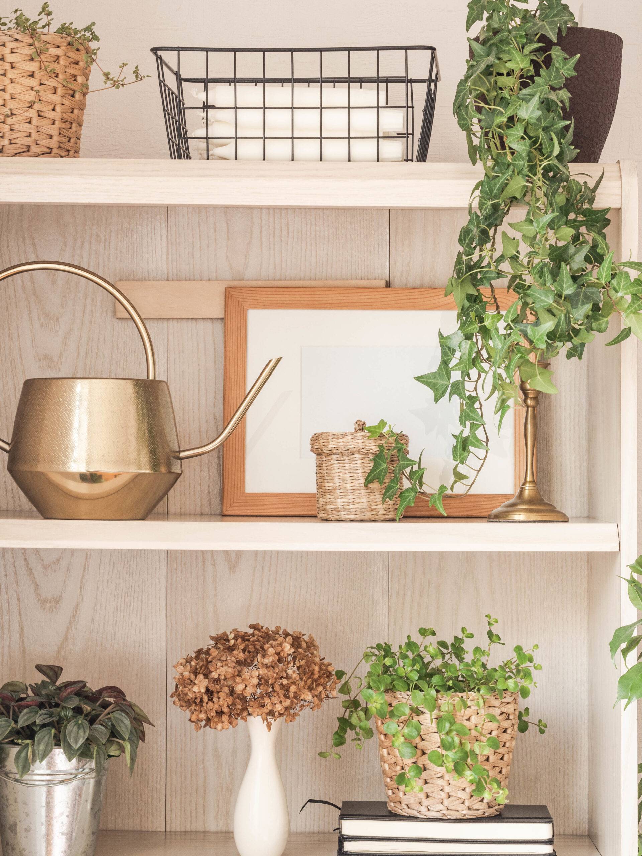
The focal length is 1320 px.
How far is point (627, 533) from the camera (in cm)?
128.3
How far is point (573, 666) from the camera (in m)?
1.47
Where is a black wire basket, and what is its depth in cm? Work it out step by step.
Position in the image: (298, 103)
Endpoints: (162, 103), (434, 103)
Span in pixels = 434 - 162 = 272 px
Physical span: about 27.7 cm
Depth = focal length * physical span / span in pixels = 1320 * 27.7 / 272 = 134.4 cm
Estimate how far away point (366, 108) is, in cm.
131.8
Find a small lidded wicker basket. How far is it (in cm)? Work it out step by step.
Position in the image: (351, 476)
Endpoints: (340, 433), (362, 520)
Span in pixels = sqrt((362 - 340)^2 + (520 - 433)^2) = 90 px
Physical span: about 8.9 cm
Depth = focal length * physical span / span in pixels = 1320 * 8.9 / 90 = 130.5 cm
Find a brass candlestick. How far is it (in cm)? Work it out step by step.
Position in the image: (529, 488)
Endpoints: (527, 522), (541, 363)
Span in pixels = sqrt((541 - 527)^2 + (522 - 363)^2) = 160 px
Physical span: about 16.3 cm
Depth = focal length * physical span / span in pixels = 1320 * 16.3 / 160 = 134.5 cm
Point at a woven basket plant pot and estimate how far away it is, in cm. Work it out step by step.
Position in the image: (437, 778)
Endpoints: (388, 798), (516, 718)
Span in pixels = sqrt((516 - 388)^2 + (798 - 718)^2) = 151 px
Physical span: about 15.2 cm
Depth = focal length * physical span / span in pixels = 1320 * 15.2 / 151 = 132.9 cm
